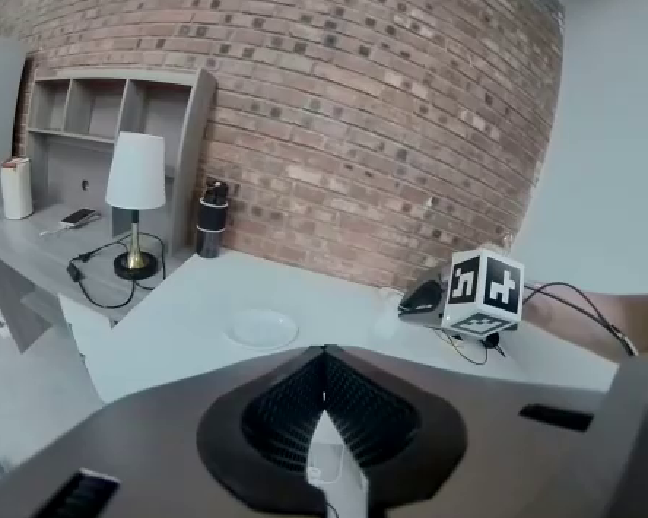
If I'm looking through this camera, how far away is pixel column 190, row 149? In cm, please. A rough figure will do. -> 57 cm
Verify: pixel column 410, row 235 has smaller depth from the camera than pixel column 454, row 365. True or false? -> false
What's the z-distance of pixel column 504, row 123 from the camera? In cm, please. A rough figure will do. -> 64 cm
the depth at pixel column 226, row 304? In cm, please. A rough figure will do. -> 53 cm
